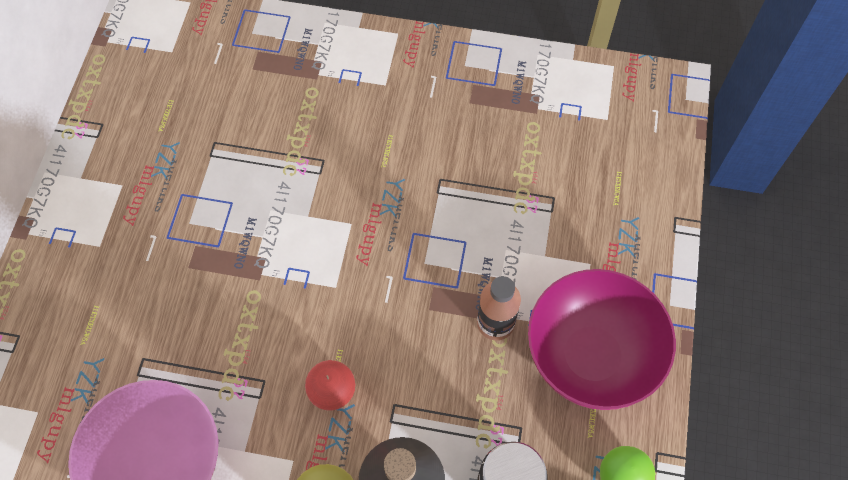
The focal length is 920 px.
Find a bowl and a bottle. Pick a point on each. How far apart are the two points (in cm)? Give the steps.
Bowl: at (601, 339), depth ≈ 123.4 cm
Bottle: at (498, 308), depth ≈ 115.0 cm
Difference across the image ≈ 15.3 cm
Depth difference = 123.4 - 115.0 = 8.4 cm
Straight-line distance = √(difference across the image² + depth difference²) = √(15.3² + 8.4²) = 17.5 cm
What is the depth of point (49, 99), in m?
1.350
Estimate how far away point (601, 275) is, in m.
1.210
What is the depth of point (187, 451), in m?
1.169
